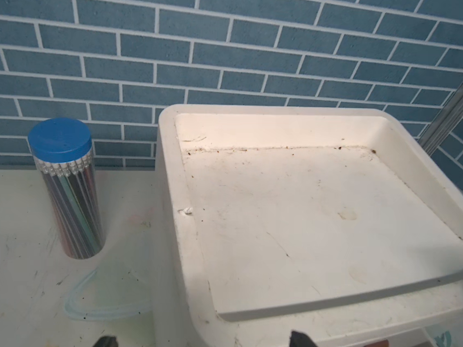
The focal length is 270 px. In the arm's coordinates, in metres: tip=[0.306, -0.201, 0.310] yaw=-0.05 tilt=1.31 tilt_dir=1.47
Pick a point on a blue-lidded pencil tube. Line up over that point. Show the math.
Blue-lidded pencil tube: at (59, 138)
Going straight down, the gripper lands: below the image
Offset right in the image ≈ -0.148 m
Offset up in the image ≈ 0.233 m
Image right, in the arm's axes = (cos(yaw), sin(yaw)) = (cos(-0.05), sin(-0.05)) = (0.999, -0.050)
Image up, in the arm's axes = (-sin(yaw), cos(yaw)) = (0.050, 0.999)
Move = offset right * image right + offset up * image up = -0.148 * (0.999, -0.050) + 0.233 * (0.050, 0.999) = (-0.136, 0.240) m
New position = tip + move = (0.306, -0.201) + (-0.136, 0.240) = (0.170, 0.039) m
Length of the move = sqrt((-0.136)^2 + 0.240^2) = 0.276 m
Lined up before the move (within 0.02 m)? 0.276 >= 0.02, so no
